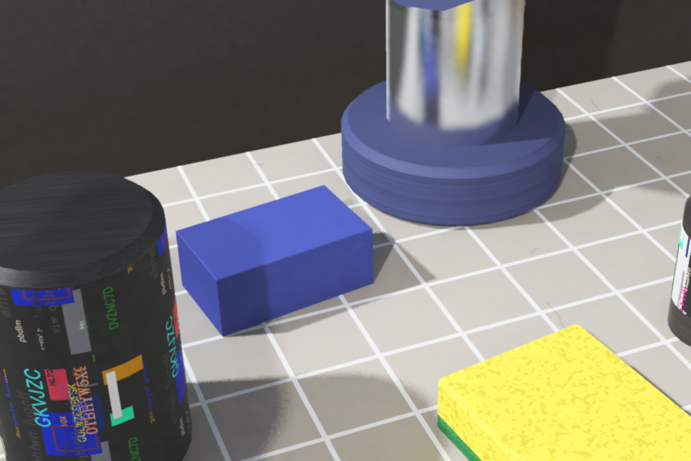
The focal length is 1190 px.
[INFO] depth at the block at (275, 258): 53 centimetres
[INFO] farther of pixel (113, 237) and pixel (517, 19): Pixel (517, 19)
[INFO] closest between pixel (102, 307) and pixel (175, 195): Pixel (102, 307)
[INFO] camera range to pixel (171, 330): 44 centimetres
